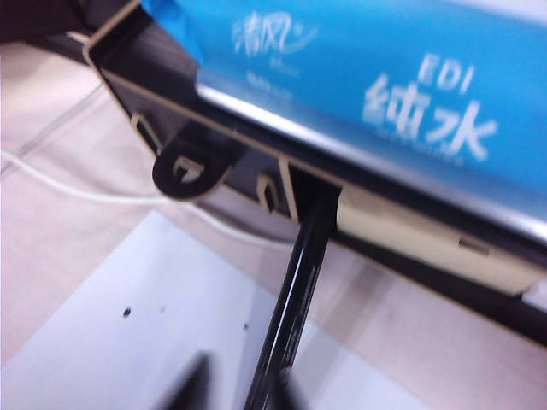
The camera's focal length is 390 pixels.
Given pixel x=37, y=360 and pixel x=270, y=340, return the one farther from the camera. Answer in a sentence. For pixel x=37, y=360 versus pixel x=270, y=340, the deeper object is pixel x=37, y=360.
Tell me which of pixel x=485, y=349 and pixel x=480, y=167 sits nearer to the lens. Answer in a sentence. Between pixel x=485, y=349 and pixel x=480, y=167, the one that comes first in depth is pixel x=480, y=167.
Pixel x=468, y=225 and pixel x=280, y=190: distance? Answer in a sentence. Going straight from pixel x=468, y=225 to pixel x=280, y=190 covers 3.4 inches.
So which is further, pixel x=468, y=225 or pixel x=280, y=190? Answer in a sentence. Of pixel x=468, y=225 and pixel x=280, y=190, the more distant from the viewpoint is pixel x=280, y=190.
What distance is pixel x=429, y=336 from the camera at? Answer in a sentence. Pixel x=429, y=336 lies at roughly 8.6 inches from the camera.
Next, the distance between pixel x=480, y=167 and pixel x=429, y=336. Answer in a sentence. Measured in 3D, the distance from pixel x=480, y=167 to pixel x=429, y=336 is 5.3 inches.
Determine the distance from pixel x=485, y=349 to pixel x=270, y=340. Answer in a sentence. Pixel x=270, y=340 lies at a distance from pixel x=485, y=349 of about 4.6 inches.
